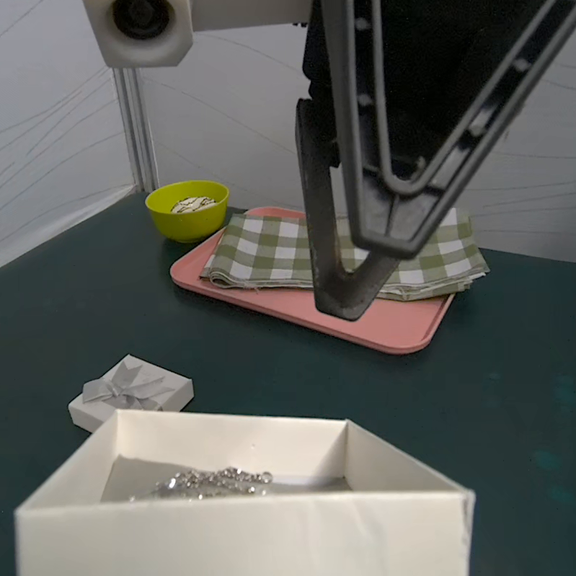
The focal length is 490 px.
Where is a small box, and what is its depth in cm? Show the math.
Position in the image: (132, 391)
Opposite edges: (69, 403), (181, 376)
Span in pixels = √((181 - 69)² + (403 - 376)²) = 115 px
Real span ≈ 9.4 cm
Depth = focal length · real span / span in pixels = 490 · 9.4 / 115 = 40.1 cm
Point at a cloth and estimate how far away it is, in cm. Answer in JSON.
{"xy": [269, 254], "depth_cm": 59.8}
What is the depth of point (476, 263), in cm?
50.7
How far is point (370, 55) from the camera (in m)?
0.11
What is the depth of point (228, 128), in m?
0.75
